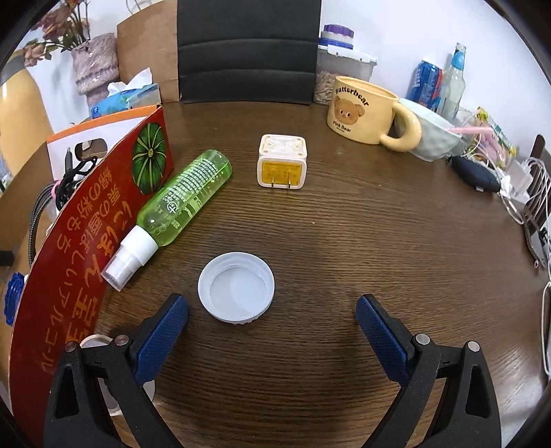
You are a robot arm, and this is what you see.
> If this were one lens of a stereo pair, which would show the smaller disparity between left and right images: the green spray bottle at [182, 200] or the bear mug?
Options: the green spray bottle | the bear mug
the bear mug
> Dragging a cursor across the photo from the right edge to the left edge, which would it pass first, the bear mug or the green spray bottle at [182, 200]?
Options: the green spray bottle | the bear mug
the bear mug
> Someone told to hand over the left one of the bear mug and the white lid, as seen in this photo, gives the bear mug. Was that wrong?
Options: yes | no
yes
